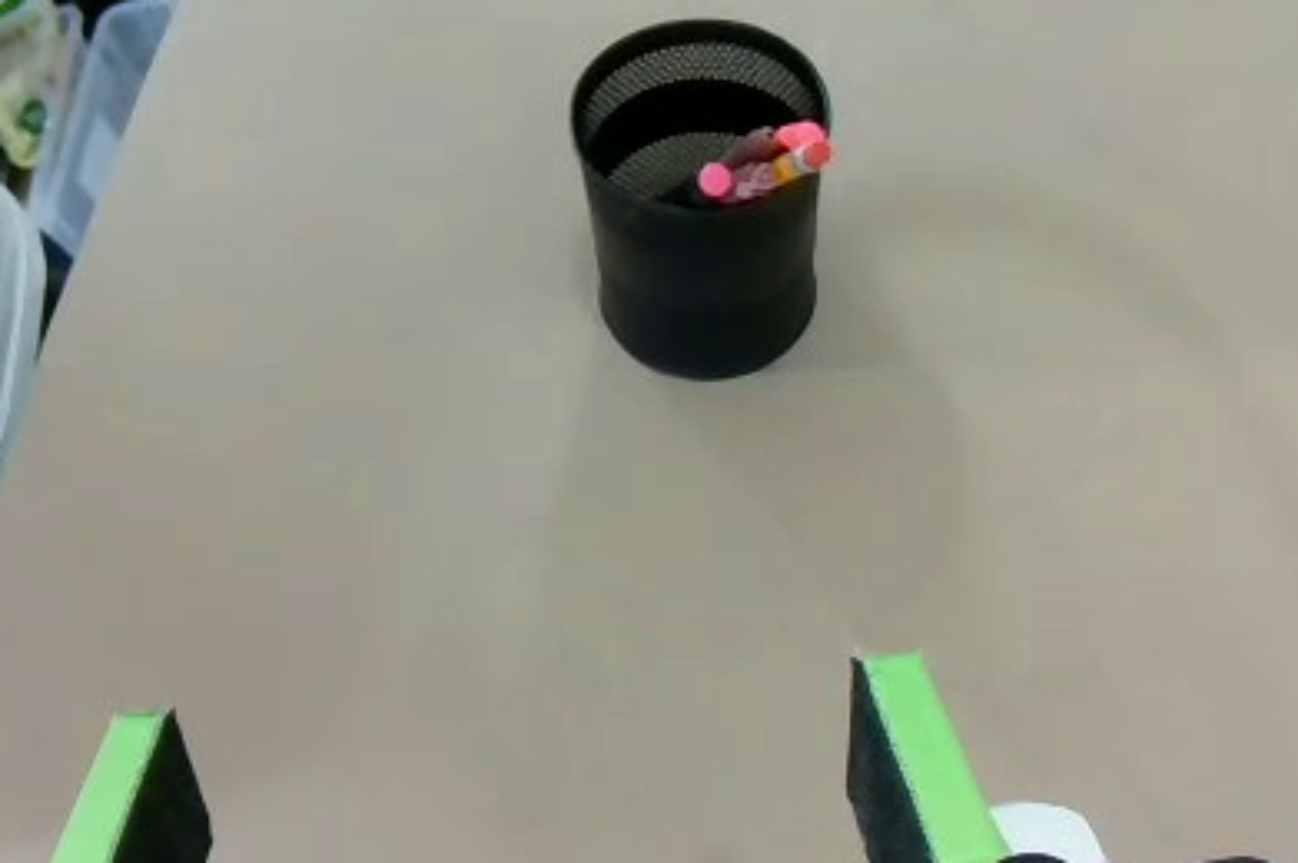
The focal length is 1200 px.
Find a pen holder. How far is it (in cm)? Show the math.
Position in the image: (708, 287)
Endpoints: (700, 21), (700, 376)
Span in the image = 376 - 21 = 355 px
True span ≈ 12.5 cm
Depth = focal length × true span / span in the image = 1200 × 12.5 / 355 = 42.3 cm
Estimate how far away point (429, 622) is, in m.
0.405
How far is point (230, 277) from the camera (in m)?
0.497
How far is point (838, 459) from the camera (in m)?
0.409
